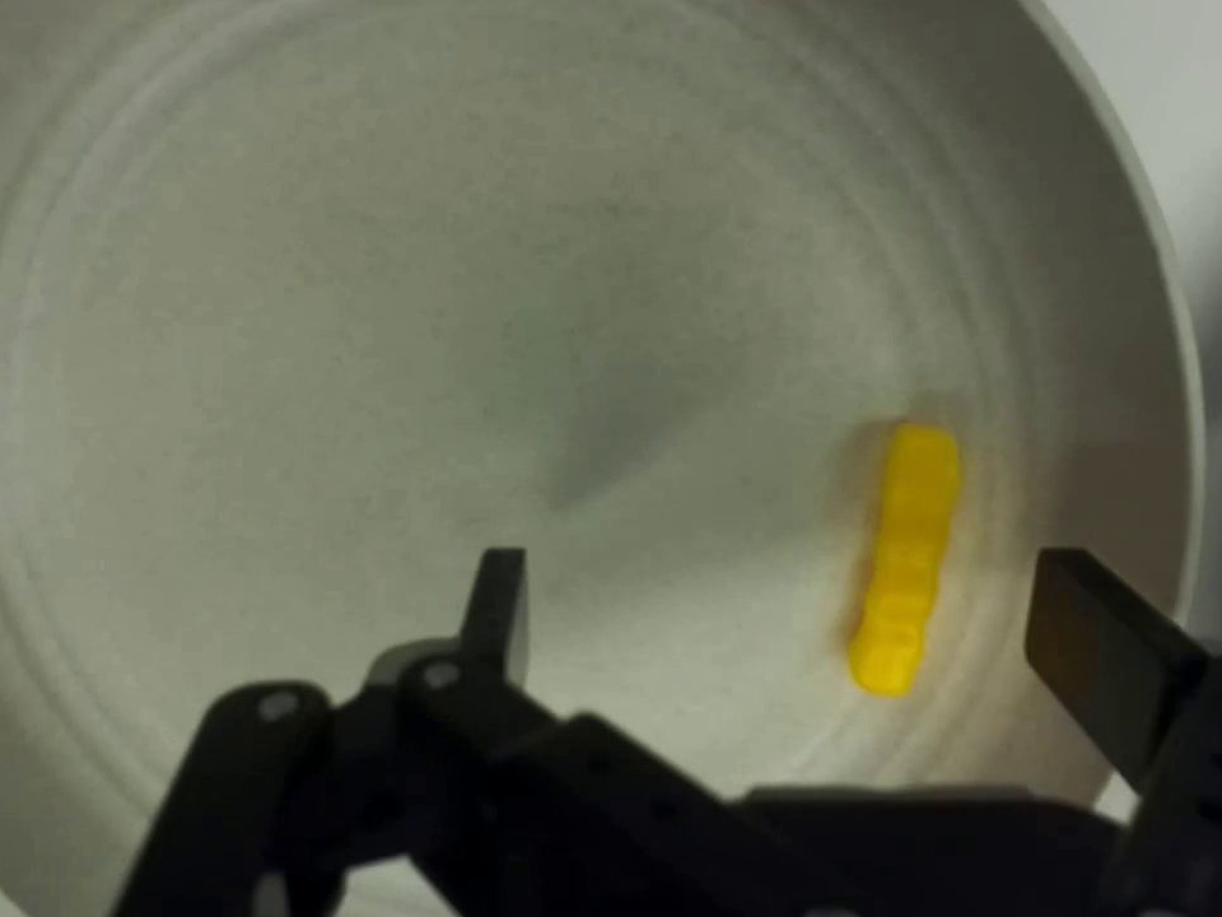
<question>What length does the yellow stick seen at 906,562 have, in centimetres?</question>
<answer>5.3</answer>
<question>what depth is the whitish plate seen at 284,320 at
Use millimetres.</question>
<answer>190</answer>
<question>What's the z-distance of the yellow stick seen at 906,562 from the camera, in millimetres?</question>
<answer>178</answer>
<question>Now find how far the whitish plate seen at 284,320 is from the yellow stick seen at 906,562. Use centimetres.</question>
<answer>13.2</answer>
